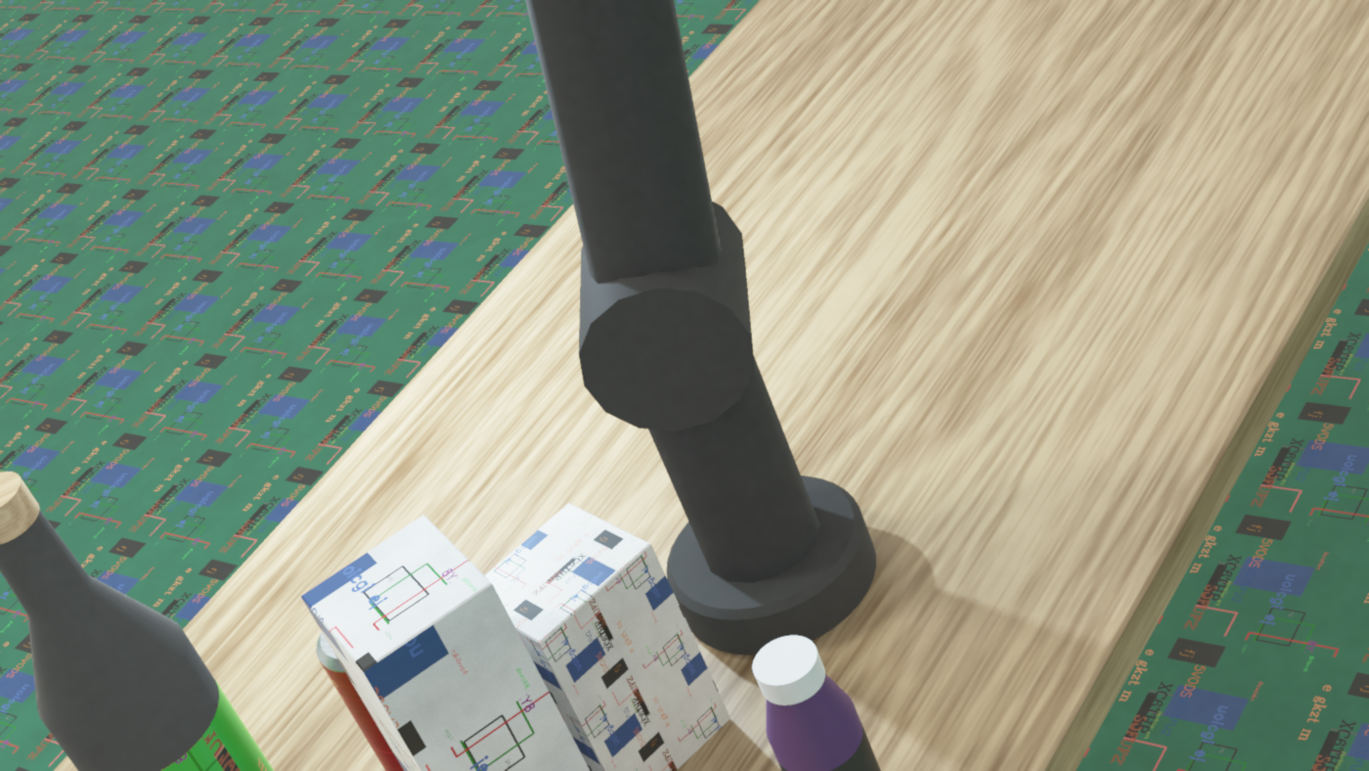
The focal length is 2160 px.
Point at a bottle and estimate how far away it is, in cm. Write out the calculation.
Location: (809, 711)
Edge pixels: (765, 730), (847, 696)
Size in the image = √((847 - 765)² + (730 - 696)²) = 89 px
True size ≈ 4.0 cm
Depth = focal length · true size / size in the image = 2160 · 4.0 / 89 = 97.1 cm
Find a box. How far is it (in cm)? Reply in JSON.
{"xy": [610, 644], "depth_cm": 105.7}
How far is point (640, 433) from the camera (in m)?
1.351
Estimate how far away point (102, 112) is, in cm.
363.7
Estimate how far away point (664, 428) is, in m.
1.072
